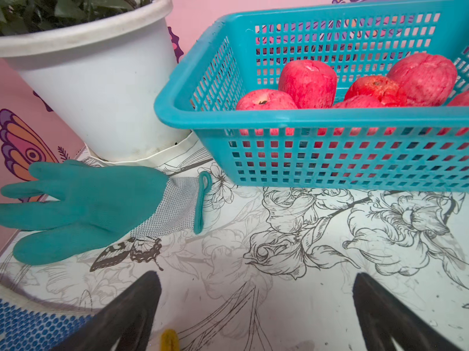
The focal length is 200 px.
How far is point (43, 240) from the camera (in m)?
0.173
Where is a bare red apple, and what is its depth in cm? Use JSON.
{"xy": [308, 78], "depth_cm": 21.8}
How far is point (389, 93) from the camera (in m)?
0.200
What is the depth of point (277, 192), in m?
0.209
